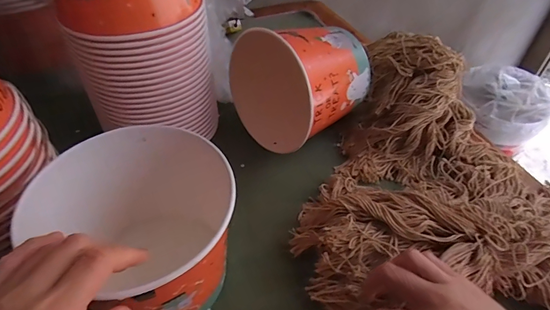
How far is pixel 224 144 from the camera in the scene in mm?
511

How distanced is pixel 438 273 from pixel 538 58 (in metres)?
1.467

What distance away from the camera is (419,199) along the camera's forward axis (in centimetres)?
38.5

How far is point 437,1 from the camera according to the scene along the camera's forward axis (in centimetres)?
107.5

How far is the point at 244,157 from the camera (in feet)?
1.626

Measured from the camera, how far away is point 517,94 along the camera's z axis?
1107 mm

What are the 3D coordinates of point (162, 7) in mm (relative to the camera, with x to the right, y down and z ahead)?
(-116, -151, 366)

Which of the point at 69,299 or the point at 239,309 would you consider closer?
the point at 69,299

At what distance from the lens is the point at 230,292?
367 millimetres

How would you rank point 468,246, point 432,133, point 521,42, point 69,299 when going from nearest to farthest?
point 69,299
point 468,246
point 432,133
point 521,42

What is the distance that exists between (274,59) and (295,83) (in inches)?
1.64

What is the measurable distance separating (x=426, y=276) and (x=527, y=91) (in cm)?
110.1

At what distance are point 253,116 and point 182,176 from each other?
0.174m

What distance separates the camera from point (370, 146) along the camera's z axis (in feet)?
1.586

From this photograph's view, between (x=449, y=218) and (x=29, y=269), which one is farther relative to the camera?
(x=449, y=218)

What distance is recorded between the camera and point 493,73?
1143mm

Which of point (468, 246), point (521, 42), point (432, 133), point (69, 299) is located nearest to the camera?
point (69, 299)

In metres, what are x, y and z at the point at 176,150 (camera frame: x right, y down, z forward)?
(-0.101, -0.005, 0.366)

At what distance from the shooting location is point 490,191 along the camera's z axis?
0.442 m

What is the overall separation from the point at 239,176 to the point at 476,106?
3.137 ft

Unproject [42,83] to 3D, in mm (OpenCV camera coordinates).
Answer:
(-375, -116, 575)

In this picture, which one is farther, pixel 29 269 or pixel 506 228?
pixel 506 228

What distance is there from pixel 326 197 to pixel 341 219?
5.7cm
